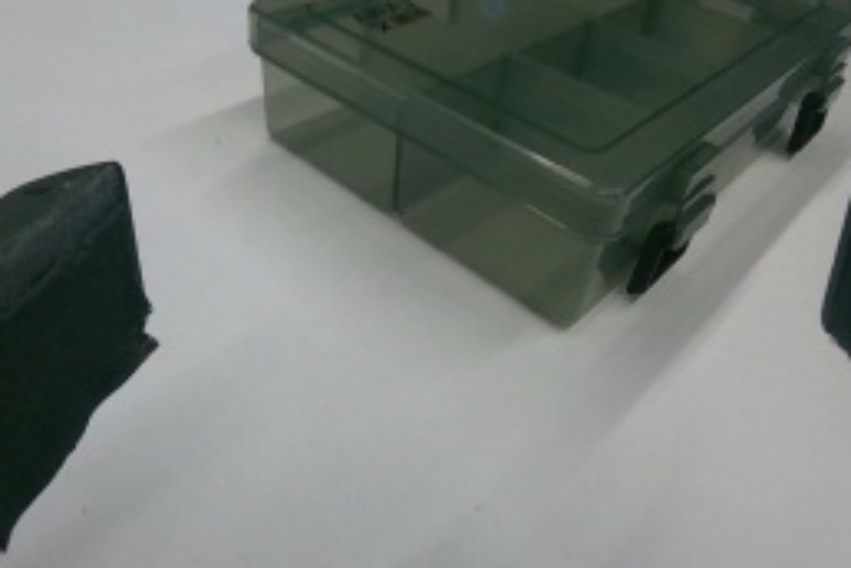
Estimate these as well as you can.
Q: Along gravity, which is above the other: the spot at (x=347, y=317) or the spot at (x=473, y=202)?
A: It's the spot at (x=473, y=202).
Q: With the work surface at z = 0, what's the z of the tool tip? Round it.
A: The drop is 7 centimetres.
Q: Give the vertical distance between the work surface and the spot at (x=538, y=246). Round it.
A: It's 2 centimetres up.
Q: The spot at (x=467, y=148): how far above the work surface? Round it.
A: Its height is 4 centimetres.
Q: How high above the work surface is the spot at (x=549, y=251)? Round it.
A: Its height is 2 centimetres.
